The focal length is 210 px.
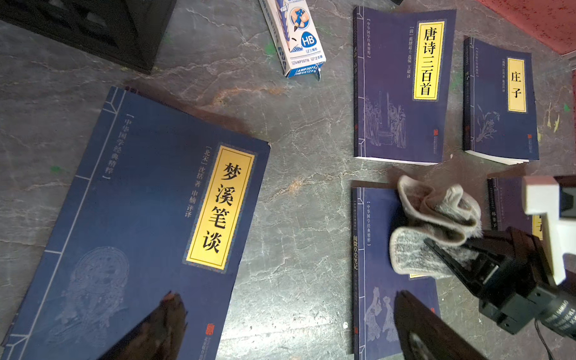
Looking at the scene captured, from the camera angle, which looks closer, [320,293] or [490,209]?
[320,293]

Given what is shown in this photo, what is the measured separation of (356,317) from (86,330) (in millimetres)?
244

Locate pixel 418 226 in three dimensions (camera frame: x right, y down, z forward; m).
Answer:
(0.162, 0.055, 0.264)

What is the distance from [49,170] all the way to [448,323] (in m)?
0.480

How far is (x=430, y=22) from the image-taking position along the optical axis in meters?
0.279

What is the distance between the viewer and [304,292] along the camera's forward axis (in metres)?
0.230

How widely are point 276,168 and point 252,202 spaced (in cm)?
5.8

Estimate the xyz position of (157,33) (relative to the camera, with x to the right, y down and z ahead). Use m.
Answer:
(-0.109, -0.115, 0.181)

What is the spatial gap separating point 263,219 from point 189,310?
3.69 inches

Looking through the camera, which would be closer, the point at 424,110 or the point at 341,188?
the point at 341,188

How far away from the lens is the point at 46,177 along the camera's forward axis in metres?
0.163

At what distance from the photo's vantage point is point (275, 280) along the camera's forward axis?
219mm

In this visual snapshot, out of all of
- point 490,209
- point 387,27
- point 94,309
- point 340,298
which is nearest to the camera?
point 94,309

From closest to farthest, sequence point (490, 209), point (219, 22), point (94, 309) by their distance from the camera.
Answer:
1. point (94, 309)
2. point (219, 22)
3. point (490, 209)

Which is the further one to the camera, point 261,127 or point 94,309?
point 261,127

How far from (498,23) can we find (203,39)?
0.554 meters

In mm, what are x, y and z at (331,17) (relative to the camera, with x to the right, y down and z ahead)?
(55, -191, 270)

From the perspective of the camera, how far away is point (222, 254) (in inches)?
6.80

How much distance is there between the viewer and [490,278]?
23.3 centimetres

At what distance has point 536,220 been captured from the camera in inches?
14.65

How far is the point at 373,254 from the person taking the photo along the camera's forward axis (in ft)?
0.837

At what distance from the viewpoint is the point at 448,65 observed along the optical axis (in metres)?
0.280

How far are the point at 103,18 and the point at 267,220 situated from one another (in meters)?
0.186
